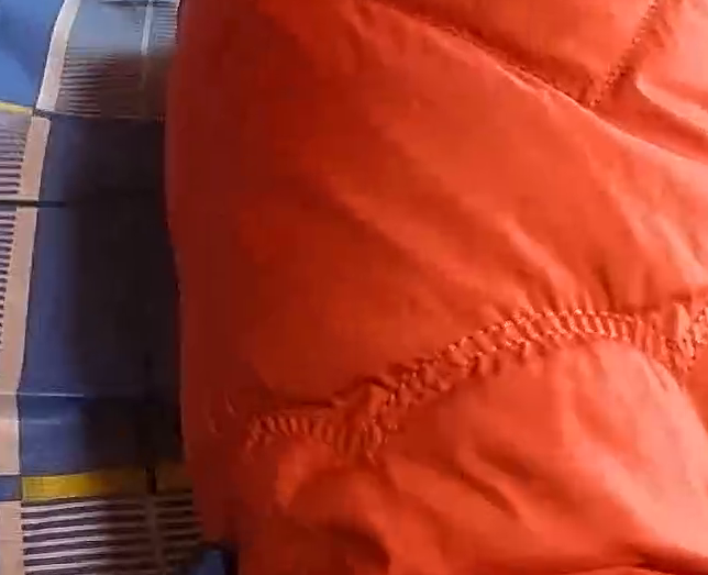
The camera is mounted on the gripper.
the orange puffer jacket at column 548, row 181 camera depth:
94 millimetres
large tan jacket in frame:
no
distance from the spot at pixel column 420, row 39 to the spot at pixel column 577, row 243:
40 millimetres
